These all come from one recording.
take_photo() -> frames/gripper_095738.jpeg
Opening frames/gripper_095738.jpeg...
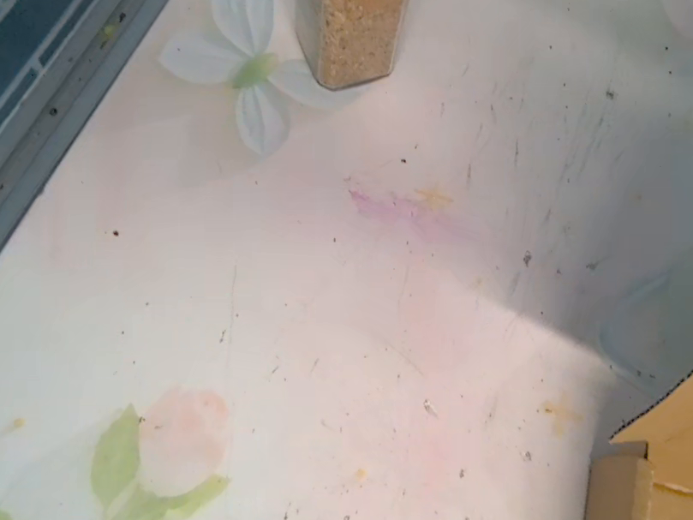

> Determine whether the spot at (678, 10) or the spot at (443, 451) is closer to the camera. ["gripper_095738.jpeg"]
the spot at (443, 451)
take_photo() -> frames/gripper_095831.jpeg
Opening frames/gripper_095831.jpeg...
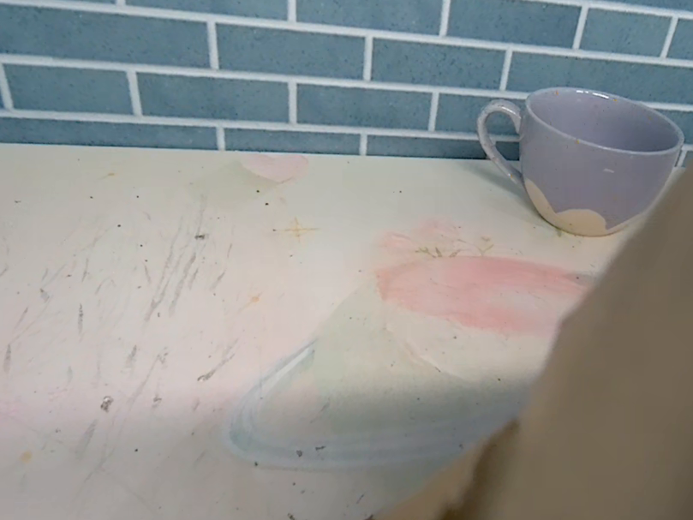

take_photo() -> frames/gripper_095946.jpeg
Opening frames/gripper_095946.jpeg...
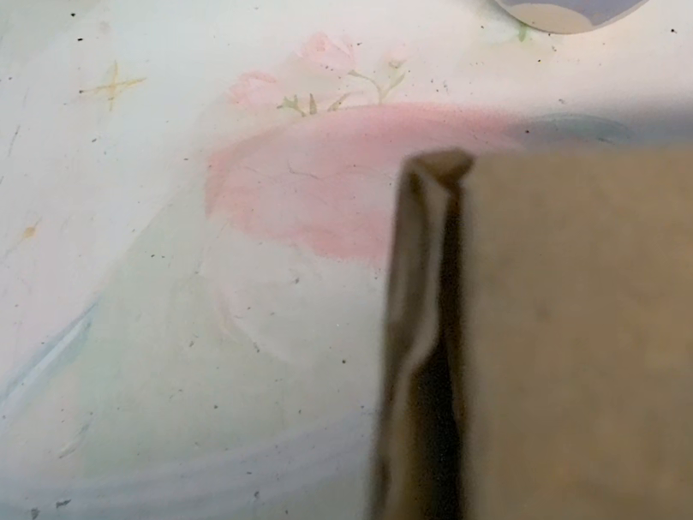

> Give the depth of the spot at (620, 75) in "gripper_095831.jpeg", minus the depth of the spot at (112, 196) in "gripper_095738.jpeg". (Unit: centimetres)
19 centimeters
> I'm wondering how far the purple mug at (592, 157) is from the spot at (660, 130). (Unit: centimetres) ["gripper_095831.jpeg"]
9 centimeters
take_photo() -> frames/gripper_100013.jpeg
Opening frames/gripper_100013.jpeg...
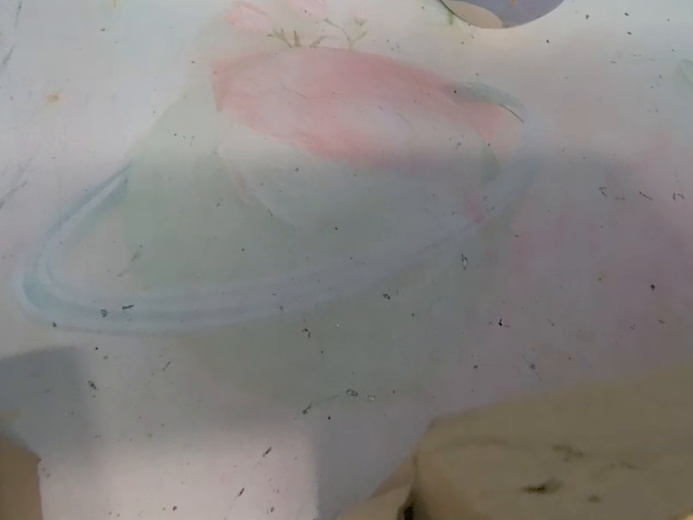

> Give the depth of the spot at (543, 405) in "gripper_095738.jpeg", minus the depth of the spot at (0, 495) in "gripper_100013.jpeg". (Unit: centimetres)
11 centimeters
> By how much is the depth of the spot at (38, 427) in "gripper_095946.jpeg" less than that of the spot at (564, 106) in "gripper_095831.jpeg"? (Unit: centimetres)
22 centimeters
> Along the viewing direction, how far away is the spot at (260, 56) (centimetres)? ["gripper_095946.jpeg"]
29 centimeters
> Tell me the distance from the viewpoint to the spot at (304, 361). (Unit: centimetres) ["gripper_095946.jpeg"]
22 centimeters
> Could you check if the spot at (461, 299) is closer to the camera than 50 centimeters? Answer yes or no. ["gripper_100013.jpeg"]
yes
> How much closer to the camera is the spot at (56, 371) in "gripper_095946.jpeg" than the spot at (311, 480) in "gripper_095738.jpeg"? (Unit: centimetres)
5 centimeters
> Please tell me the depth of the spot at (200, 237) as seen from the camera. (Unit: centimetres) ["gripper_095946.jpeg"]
25 centimeters
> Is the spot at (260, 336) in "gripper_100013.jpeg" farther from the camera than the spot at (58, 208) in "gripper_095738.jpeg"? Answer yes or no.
no
